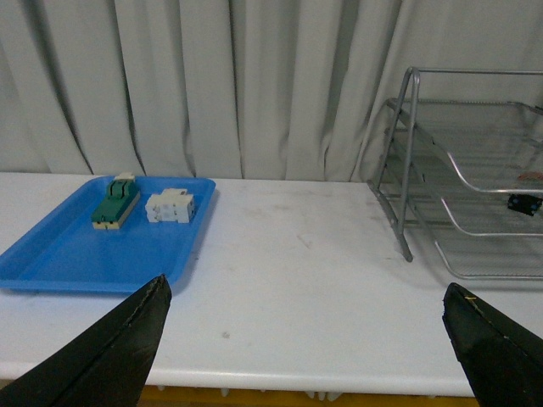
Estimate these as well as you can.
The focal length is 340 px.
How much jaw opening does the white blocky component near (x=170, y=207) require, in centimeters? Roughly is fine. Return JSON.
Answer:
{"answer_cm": 8}
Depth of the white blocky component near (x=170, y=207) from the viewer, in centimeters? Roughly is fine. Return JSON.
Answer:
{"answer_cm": 60}
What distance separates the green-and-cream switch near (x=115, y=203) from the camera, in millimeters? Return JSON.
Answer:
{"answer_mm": 608}
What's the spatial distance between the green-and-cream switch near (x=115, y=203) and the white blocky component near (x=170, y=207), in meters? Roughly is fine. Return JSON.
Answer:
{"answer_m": 0.10}
